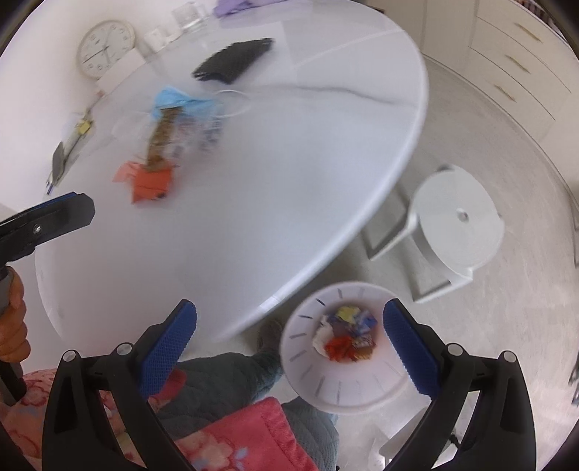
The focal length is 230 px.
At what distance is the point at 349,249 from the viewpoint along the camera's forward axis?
0.92 m

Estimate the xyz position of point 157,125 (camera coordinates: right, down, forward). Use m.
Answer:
(-0.161, -0.135, 0.220)

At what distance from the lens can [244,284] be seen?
0.622 ft

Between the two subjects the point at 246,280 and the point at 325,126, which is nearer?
the point at 246,280

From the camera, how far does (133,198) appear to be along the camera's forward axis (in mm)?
244

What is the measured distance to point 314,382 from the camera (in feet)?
1.31

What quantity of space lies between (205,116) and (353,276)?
0.81 meters

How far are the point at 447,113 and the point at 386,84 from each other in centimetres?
130.6

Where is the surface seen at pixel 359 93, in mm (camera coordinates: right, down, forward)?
(86, -174, 229)

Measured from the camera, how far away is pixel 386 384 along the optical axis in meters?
0.34

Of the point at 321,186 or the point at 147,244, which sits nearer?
the point at 321,186

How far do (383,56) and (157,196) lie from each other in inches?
14.98

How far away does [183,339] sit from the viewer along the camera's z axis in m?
0.09

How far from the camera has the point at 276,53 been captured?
0.30m

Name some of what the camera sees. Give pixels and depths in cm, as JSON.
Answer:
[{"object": "white slotted bin", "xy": [326, 386], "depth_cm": 39.8}]

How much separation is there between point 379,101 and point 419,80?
3.58 inches

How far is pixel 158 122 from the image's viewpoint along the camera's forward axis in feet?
0.73

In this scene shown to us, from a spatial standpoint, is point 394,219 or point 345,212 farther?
point 394,219
